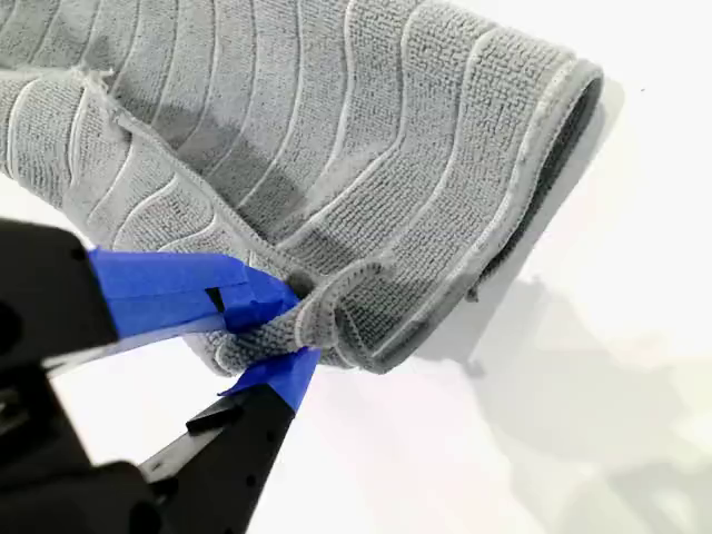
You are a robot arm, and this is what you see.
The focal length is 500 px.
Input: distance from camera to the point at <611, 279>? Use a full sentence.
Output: The point at <611, 279> lies at roughly 15.8 cm from the camera.
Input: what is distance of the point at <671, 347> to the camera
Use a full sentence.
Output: Along the camera's viewing axis, the point at <671, 347> is 15.3 cm out.
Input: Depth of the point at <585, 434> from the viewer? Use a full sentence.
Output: From the look of it, the point at <585, 434> is 17.5 cm from the camera.
